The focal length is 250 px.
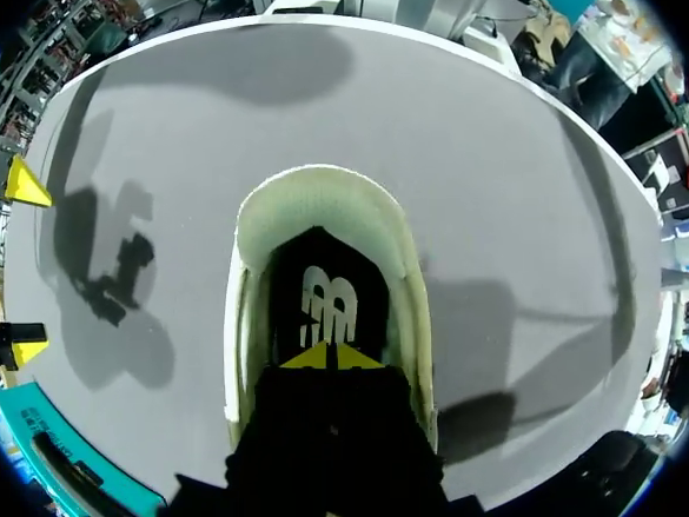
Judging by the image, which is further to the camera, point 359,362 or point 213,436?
point 213,436

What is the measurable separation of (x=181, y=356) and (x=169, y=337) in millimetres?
19

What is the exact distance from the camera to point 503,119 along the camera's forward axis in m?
0.193

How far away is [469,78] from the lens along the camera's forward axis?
195mm

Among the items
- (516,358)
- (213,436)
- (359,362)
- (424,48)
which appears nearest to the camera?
(359,362)

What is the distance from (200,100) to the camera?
0.175m

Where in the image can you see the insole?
[329,295]

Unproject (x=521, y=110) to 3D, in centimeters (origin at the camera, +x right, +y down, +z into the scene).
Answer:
(20.8, -17.1, 19.7)

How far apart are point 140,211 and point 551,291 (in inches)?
15.47

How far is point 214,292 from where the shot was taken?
0.165 m

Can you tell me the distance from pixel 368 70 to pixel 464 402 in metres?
0.313

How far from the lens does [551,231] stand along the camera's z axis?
18.6 centimetres

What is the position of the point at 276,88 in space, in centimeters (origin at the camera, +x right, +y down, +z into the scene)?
(-6.1, -15.2, 18.0)

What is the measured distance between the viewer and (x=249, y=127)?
0.576ft

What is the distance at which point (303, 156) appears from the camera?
17.6 centimetres

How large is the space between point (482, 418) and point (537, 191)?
225 millimetres

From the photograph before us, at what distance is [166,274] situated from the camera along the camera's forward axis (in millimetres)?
163

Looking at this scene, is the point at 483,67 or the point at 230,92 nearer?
the point at 230,92
